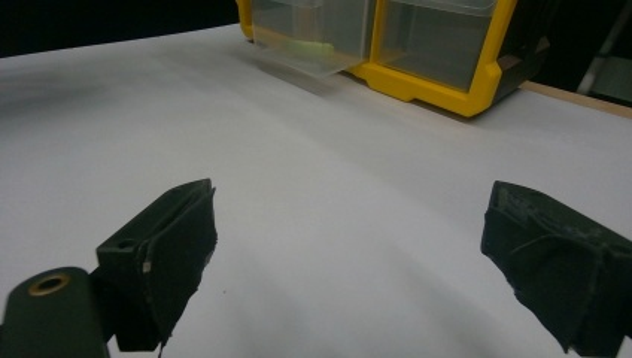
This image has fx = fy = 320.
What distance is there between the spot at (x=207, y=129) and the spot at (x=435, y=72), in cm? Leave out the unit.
22.6
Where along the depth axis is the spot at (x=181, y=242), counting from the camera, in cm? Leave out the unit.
7.5
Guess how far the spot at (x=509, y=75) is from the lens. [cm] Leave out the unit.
29.6
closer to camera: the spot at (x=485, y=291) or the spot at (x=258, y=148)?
spot at (x=485, y=291)
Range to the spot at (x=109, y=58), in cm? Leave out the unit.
45.1
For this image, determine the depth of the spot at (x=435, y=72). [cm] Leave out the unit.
31.7
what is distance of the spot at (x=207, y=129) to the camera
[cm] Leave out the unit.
29.8
